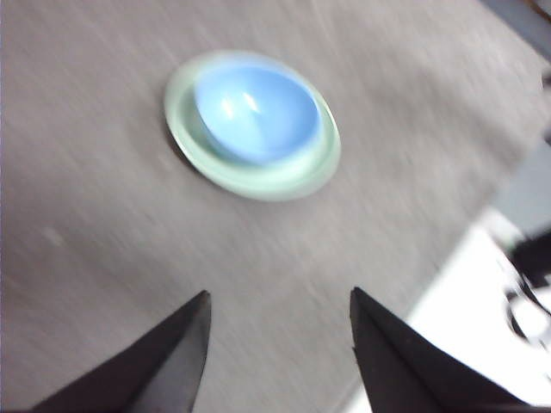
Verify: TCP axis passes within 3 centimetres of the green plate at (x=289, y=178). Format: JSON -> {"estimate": false}
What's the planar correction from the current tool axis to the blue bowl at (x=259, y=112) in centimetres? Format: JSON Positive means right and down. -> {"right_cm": -2.8, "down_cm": -1.3}
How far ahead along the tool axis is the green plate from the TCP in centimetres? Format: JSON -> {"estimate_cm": 32.5}
